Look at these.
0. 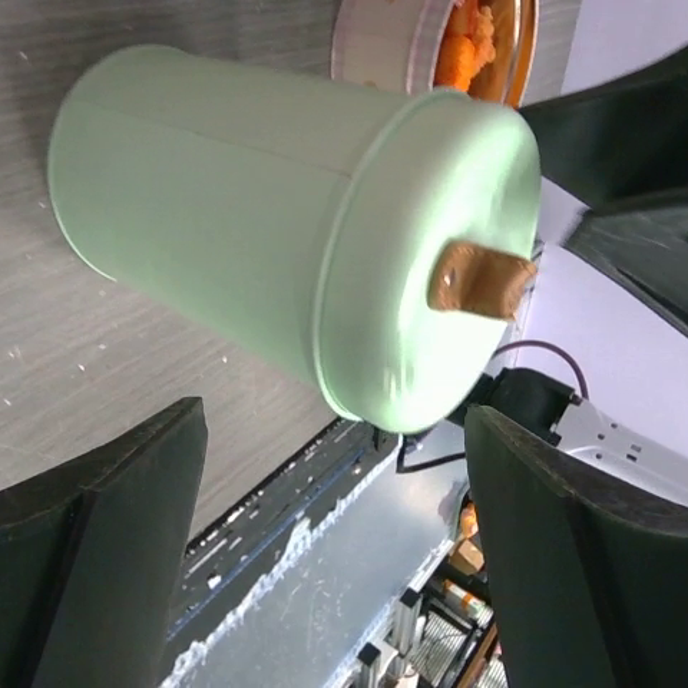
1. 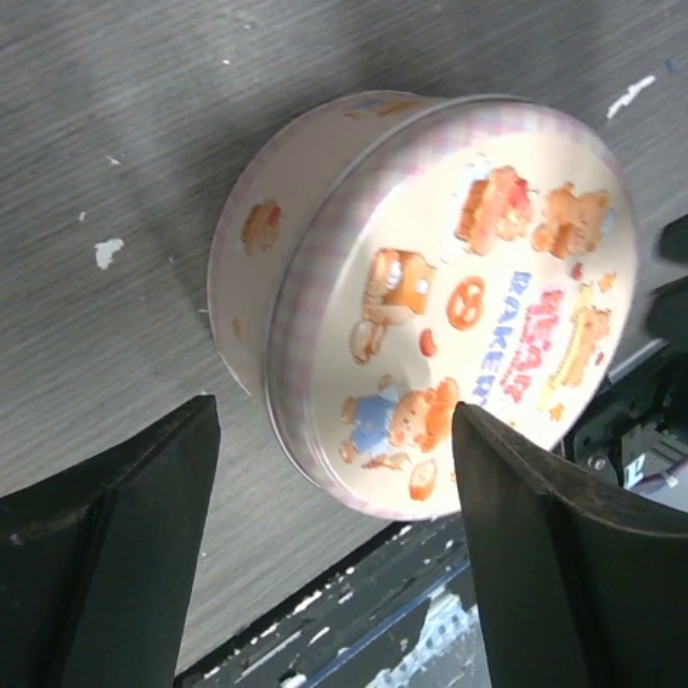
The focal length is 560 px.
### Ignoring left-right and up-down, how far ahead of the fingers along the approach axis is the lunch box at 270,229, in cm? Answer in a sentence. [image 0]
The axial distance from the jaws to the lunch box at 270,229 is 3.8 centimetres.

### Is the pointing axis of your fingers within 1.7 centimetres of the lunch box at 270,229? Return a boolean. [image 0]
false

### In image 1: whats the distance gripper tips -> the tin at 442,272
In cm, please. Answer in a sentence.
From the end effector fingertips to the tin at 442,272 it is 4.6 centimetres.

